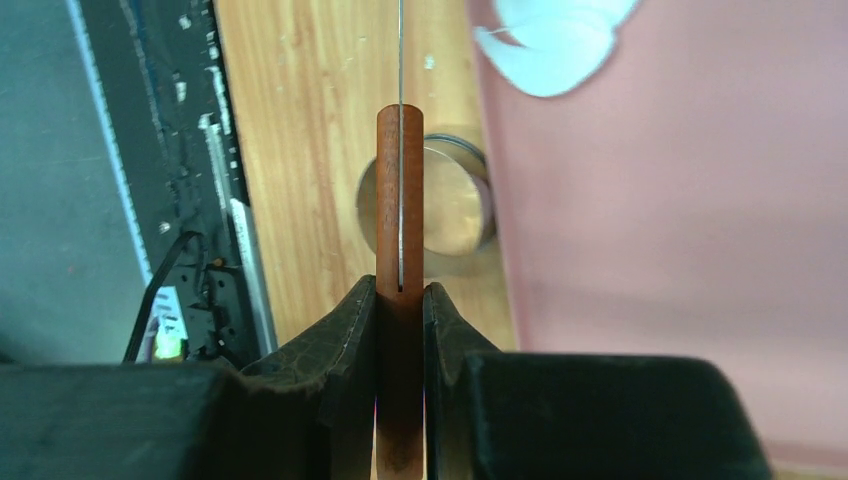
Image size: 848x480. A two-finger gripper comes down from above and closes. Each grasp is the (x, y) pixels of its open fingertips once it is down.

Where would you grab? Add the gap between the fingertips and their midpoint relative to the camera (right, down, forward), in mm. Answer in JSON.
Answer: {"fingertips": [[460, 209], [511, 204]], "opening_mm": 28, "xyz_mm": [34, -16, 222]}

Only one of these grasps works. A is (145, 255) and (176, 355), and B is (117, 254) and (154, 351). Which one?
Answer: A

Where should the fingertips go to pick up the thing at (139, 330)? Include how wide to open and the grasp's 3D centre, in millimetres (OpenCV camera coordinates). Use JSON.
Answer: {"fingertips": [[141, 252], [178, 359]], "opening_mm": 84, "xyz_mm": [-188, 51, 309]}

